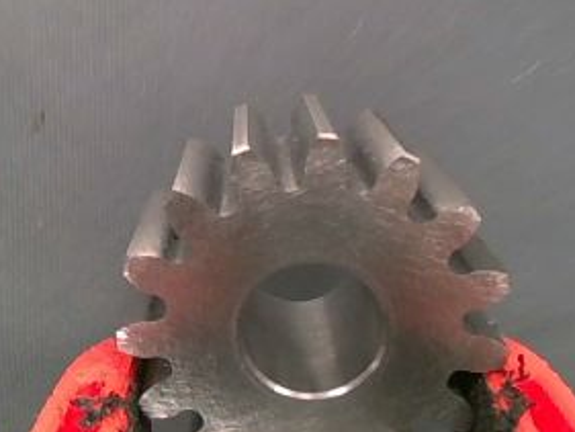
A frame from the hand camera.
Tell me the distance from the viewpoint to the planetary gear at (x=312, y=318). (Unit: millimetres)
98 mm
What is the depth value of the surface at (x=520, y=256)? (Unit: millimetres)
176 mm
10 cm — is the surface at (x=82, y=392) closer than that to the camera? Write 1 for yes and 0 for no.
1
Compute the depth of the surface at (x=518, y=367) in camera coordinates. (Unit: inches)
3.3 in
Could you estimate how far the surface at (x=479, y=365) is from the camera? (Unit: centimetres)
8.4 cm
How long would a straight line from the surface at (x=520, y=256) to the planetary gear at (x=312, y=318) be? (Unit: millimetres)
91 mm
